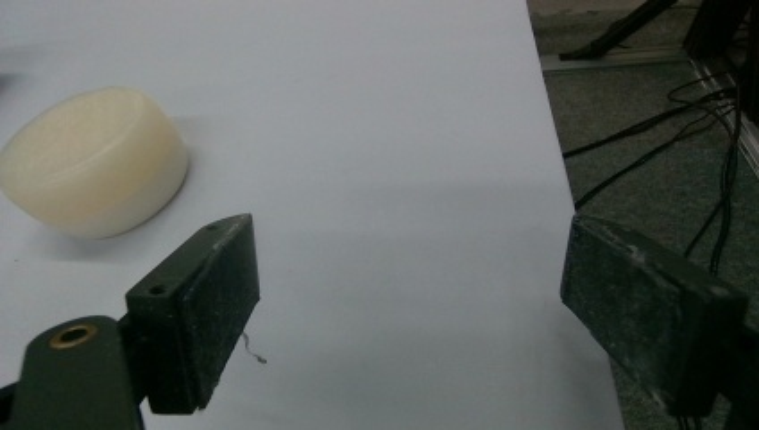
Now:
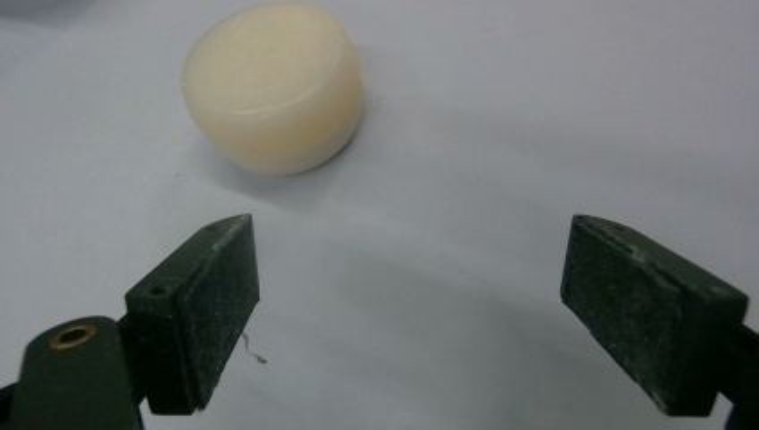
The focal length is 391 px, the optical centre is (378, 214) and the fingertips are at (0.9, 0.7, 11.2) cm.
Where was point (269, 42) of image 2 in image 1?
[78, 119]
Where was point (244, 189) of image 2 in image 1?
[78, 256]
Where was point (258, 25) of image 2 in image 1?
[70, 110]
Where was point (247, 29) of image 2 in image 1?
[60, 114]
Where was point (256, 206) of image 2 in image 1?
[90, 268]
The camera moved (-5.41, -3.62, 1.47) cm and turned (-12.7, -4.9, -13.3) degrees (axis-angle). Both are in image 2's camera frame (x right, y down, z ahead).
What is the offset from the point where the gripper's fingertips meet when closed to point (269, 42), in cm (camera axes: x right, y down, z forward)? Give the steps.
In image 1: (78, 119)
Lens distortion: small
Without the rotation = (78, 119) rotated by (12.7, 4.9, 13.3) degrees = (142, -38)
Parallax in x = 142 − 269 = -127 px
Pixels from centre = 142 − 378 = -236 px
Depth = (focal length × move right − pixels from centre × move ahead) / parallax = (391 × (-5.41) − (-236) × 1.47) / (-127) = (-2115.31 − (-346.92)) / (-127) = -1768.39 / (-127) = 13.9 cm
Right of the camera = (x − centre x) × depth / focal length = (269 − 378) × 13.9 / 391 = -3.9 cm
Down from the camera = (y − centre y) × depth / focal length = (42 − 214) × 13.9 / 391 = -6.1 cm
Offset = (right, down, depth) − fingertips = (-3.9, -6.1, 13.9) − (0.9, 0.7, 11.2) = (-4.8, -6.8, 2.7) cm
If I closed now, would that point be between the fingertips? no
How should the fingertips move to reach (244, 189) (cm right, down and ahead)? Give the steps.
In image 1: (78, 256)
Lens distortion: small
Without the rotation = (78, 256) rotated by (12.7, 4.9, 13.3) degrees = (131, 106)
Parallax in x = 131 − 244 = -113 px
Pixels from centre = 131 − 378 = -247 px
Depth = (focal length × move right − pixels from centre × move ahead) / parallax = (391 × (-5.41) − (-247) × 1.47) / (-113) = (-2115.31 − (-363.09)) / (-113) = -1752.22 / (-113) = 15.5 cm
Right of the camera = (x − centre x) × depth / focal length = (244 − 378) × 15.5 / 391 = -5.3 cm
Down from the camera = (y − centre y) × depth / focal length = (189 − 214) × 15.5 / 391 = -1.0 cm
Offset = (right, down, depth) − fingertips = (-5.3, -1.0, 15.5) − (0.9, 0.7, 11.2) = (-6.2, -1.7, 4.3) cm
If I closed now, would that point be between the fingertips? no
